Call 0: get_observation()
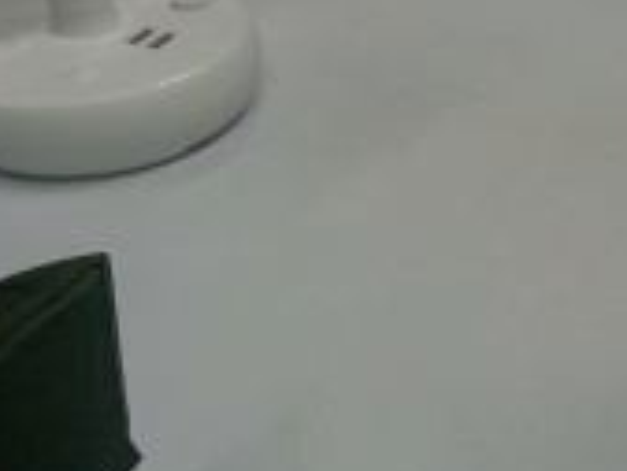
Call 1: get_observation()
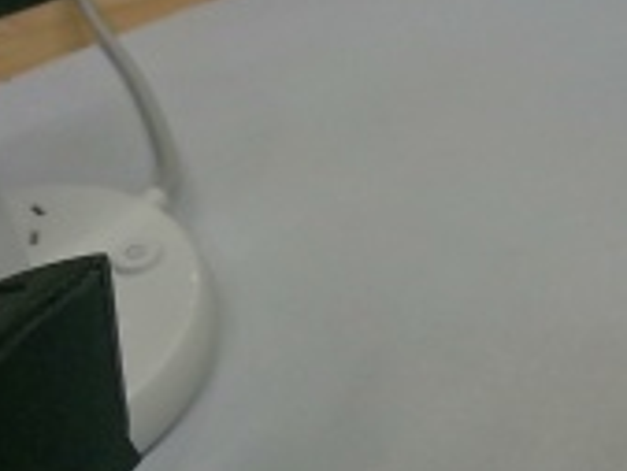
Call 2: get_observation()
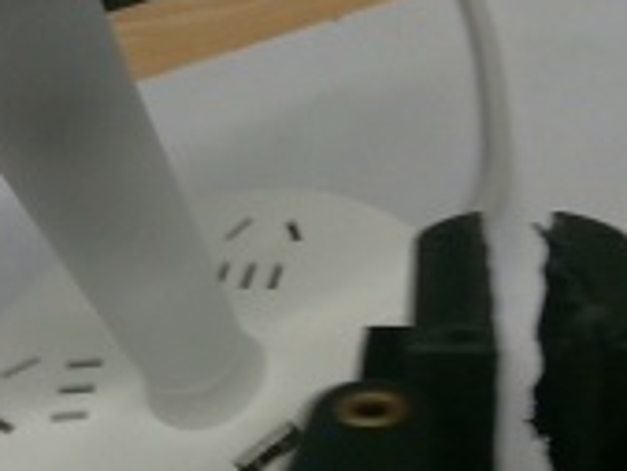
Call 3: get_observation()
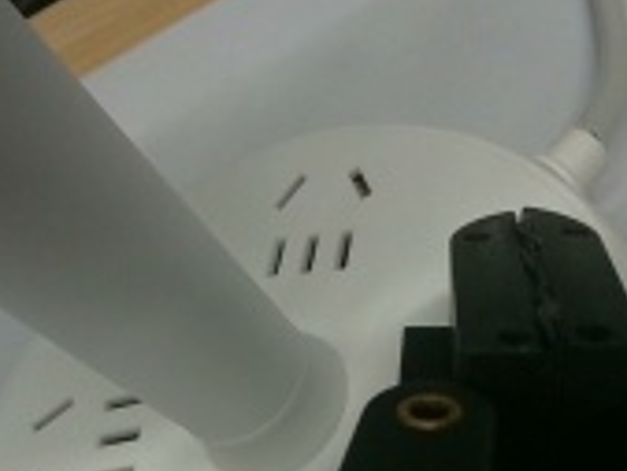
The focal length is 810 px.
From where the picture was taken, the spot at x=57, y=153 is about 0.080 m away.
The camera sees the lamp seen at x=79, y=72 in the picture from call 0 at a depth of 0.280 m.
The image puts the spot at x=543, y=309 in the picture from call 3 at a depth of 0.078 m.
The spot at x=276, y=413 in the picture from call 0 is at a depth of 0.200 m.
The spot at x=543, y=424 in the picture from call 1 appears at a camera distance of 0.246 m.
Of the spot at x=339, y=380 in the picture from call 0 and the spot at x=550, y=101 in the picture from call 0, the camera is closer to the spot at x=339, y=380 in the picture from call 0.
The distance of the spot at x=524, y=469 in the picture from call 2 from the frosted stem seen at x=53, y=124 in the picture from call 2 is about 0.119 m.
